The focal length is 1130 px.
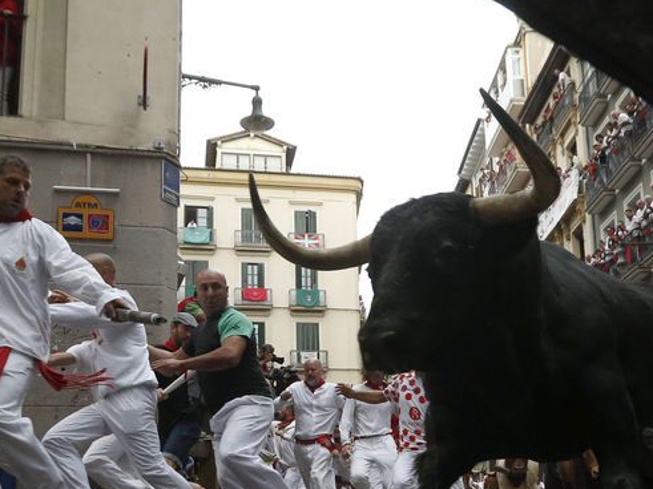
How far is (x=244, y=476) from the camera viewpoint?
7418 millimetres

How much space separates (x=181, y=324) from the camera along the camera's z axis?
9.52 metres

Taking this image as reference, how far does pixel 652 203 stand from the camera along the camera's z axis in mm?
36055

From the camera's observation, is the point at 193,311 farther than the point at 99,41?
No

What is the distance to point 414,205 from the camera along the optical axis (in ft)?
15.6

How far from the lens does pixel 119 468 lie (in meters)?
8.55

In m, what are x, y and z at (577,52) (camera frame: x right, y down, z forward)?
(0.30, -0.23, 1.40)

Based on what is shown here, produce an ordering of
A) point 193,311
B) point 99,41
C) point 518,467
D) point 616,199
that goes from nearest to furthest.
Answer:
point 193,311, point 99,41, point 518,467, point 616,199

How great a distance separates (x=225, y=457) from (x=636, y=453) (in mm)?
3241

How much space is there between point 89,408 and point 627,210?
33.7 m

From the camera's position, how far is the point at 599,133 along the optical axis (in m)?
42.2

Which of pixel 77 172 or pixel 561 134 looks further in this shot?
pixel 561 134

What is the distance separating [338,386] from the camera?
14401 millimetres

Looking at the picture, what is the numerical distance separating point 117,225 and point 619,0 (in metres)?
11.0

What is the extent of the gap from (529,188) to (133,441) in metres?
4.27

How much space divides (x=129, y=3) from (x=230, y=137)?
204ft

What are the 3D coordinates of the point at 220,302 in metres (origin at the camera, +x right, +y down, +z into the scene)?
(-0.74, 0.40, 7.80)

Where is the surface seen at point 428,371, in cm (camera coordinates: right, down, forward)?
(42, 53, 478)

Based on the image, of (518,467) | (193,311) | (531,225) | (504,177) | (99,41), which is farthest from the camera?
(504,177)

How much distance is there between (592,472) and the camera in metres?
14.8

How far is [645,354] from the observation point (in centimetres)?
575

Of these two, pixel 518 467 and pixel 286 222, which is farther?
pixel 286 222

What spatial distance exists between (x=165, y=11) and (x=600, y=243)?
3407 centimetres
